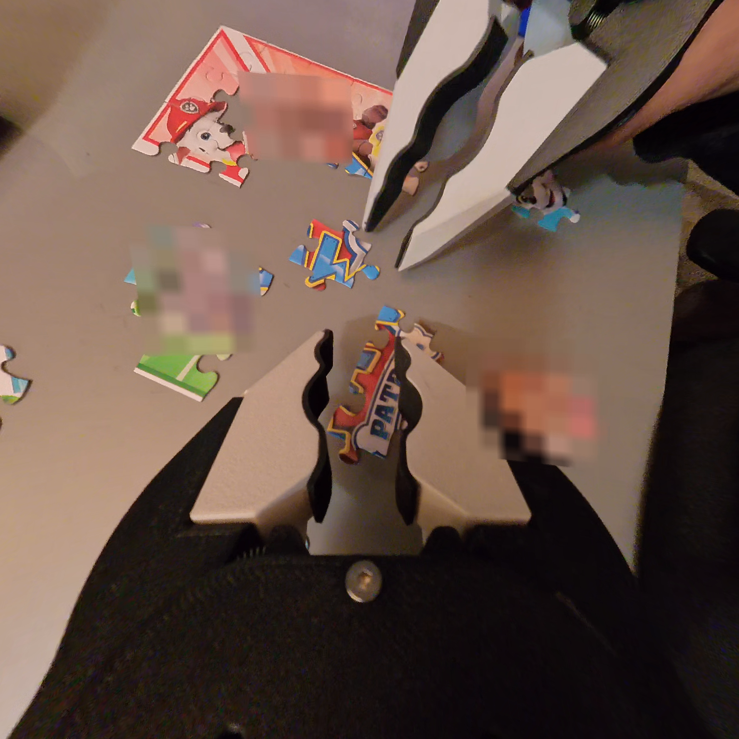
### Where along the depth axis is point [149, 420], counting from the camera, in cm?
14.9 cm

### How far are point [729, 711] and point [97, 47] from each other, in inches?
18.0 in

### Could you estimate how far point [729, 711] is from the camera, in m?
0.112 m

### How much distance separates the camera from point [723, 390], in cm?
16.1 cm

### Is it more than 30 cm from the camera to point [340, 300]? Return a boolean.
false

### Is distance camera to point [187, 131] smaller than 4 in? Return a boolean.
false

